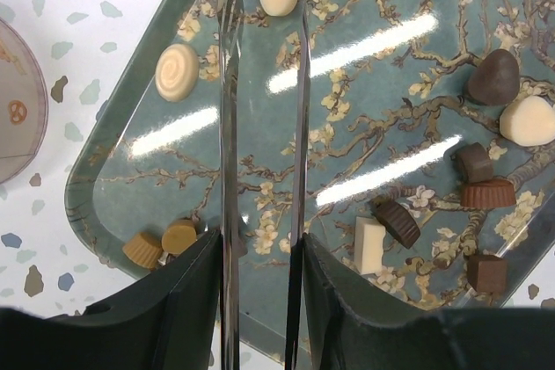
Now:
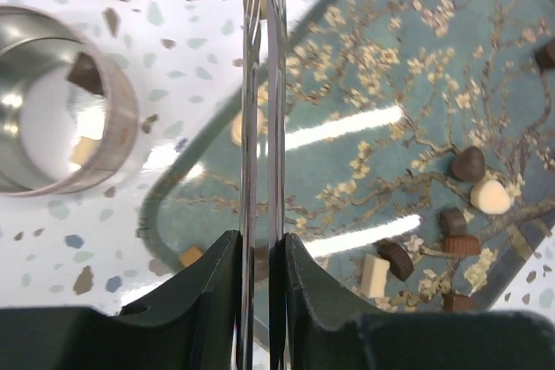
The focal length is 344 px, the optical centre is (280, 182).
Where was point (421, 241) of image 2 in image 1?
[431, 193]
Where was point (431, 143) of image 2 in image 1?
[436, 55]
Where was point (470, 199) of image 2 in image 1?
[499, 128]
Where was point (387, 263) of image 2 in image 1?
[383, 228]
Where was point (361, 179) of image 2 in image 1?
[339, 121]
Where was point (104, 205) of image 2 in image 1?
[32, 196]
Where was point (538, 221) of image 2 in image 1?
out of view
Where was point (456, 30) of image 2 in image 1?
out of view
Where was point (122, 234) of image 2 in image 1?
[61, 226]
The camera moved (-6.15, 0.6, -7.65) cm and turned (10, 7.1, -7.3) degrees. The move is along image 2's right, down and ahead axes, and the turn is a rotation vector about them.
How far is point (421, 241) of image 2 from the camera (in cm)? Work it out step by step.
Match in image 1: (431, 193)
Lens distortion: small
Without the rotation = (431, 193) rotated by (-10, -7.1, 7.3) degrees = (379, 268)
Shift in x = 379 - 421 = -42 px
Pixels from centre = 379 - 280 = 99 px
Depth = (focal length × move right - pixels from centre × move ahead) / shift = (344 × (-6.15) - 99 × (-7.65)) / (-42) = (-2115.6 - (-757.35)) / (-42) = -1358.25 / (-42) = 32.3 cm
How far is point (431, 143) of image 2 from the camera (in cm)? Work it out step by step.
Match in image 1: (436, 55)
Lens distortion: small
Without the rotation = (436, 55) rotated by (-10, -7.1, 7.3) degrees = (392, 140)
Shift in x = 392 - 431 = -39 px
Pixels from centre = 392 - 280 = 112 px
Depth = (focal length × move right - pixels from centre × move ahead) / shift = (344 × (-6.15) - 112 × (-7.65)) / (-39) = (-2115.6 - (-856.8)) / (-39) = -1258.8 / (-39) = 32.3 cm
